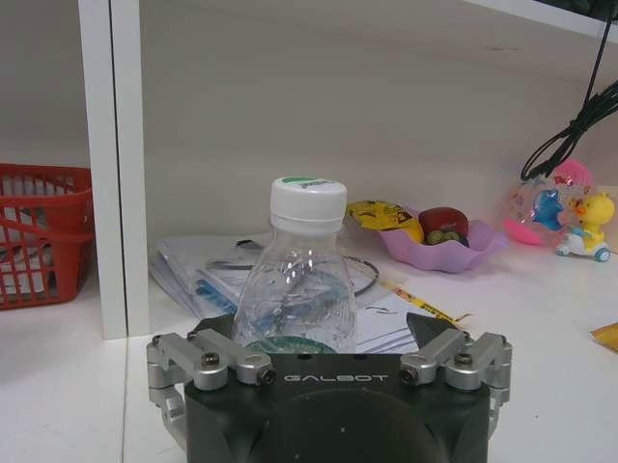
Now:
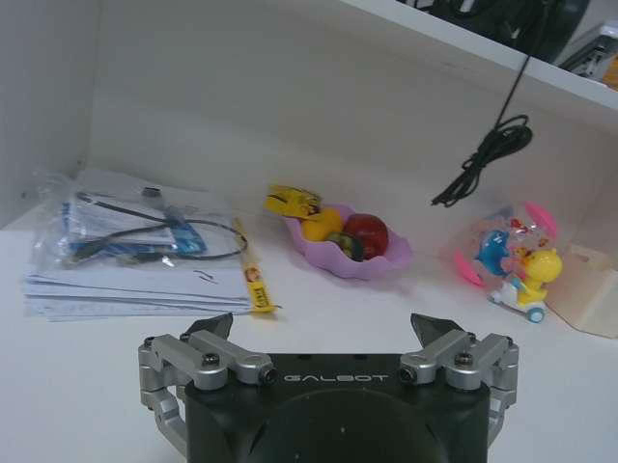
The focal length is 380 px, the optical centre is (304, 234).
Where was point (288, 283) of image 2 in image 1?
[428, 292]
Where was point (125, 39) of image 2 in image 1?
[170, 90]
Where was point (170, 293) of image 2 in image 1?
[377, 337]
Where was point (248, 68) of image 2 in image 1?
[298, 93]
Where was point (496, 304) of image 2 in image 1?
[565, 256]
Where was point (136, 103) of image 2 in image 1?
[191, 157]
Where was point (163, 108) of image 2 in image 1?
[220, 155]
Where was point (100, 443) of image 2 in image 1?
out of view
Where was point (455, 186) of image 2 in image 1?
[558, 155]
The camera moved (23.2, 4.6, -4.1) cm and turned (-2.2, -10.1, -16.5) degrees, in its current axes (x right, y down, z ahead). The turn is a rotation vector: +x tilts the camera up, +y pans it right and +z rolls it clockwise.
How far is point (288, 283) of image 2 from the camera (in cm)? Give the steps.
Same point in image 1: (428, 292)
Lens distortion: small
Without the rotation = (428, 292) rotated by (2.2, 10.1, 16.5) degrees = (484, 326)
Parallax in x = 484 - 288 = 196 px
Pixels from centre = 484 - 304 = 180 px
Depth = (focal length × move right - pixels from centre × move ahead) / parallax = (380 × 23.2 - 180 × (-4.1)) / 196 = (8816 - (-738)) / 196 = 9554 / 196 = 48.7 cm
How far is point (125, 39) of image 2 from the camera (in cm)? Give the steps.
Same point in image 1: (170, 90)
Lens distortion: small
Without the rotation = (170, 90) rotated by (2.2, 10.1, 16.5) degrees = (286, 56)
Parallax in x = 286 - 125 = 161 px
Pixels from centre = 286 - 304 = -18 px
Depth = (focal length × move right - pixels from centre × move ahead) / parallax = (380 × 23.2 - (-18) × (-4.1)) / 161 = (8816 - 73.8) / 161 = 8742.2 / 161 = 54.3 cm
